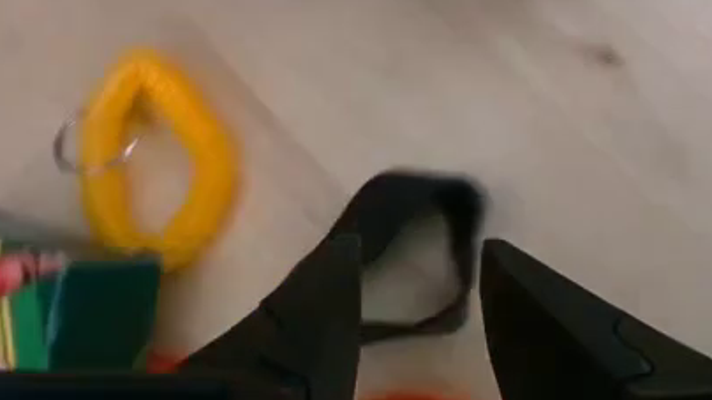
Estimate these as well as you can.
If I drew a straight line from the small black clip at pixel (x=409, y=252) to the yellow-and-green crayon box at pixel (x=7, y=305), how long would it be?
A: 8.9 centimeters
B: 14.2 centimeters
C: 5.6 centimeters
A
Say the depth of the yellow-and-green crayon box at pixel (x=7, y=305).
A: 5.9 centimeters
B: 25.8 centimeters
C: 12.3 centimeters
C
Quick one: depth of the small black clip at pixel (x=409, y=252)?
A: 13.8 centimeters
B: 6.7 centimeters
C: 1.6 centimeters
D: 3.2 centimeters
A
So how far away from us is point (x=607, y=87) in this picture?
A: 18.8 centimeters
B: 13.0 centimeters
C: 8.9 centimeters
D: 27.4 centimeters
B
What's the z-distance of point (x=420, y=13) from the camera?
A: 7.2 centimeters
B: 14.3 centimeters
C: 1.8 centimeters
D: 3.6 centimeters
B
